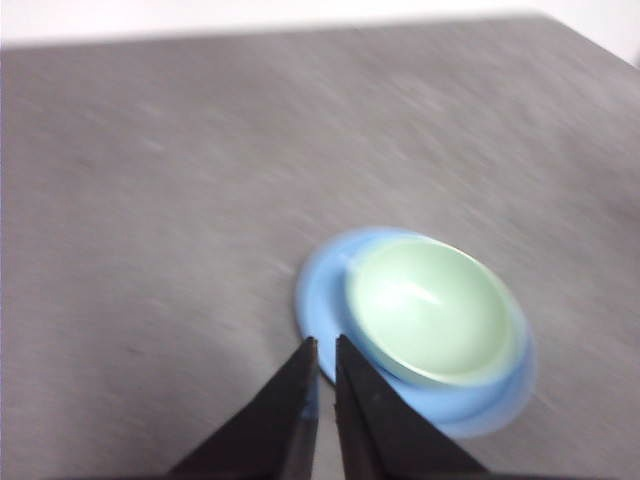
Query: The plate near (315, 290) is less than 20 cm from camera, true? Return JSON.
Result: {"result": false}
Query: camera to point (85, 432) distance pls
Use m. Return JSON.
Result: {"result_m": 0.319}
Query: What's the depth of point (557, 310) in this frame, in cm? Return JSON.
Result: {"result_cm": 46.4}
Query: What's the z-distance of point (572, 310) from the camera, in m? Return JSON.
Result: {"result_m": 0.468}
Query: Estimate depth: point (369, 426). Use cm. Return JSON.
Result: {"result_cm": 7.8}
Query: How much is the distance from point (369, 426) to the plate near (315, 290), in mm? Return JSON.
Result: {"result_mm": 336}
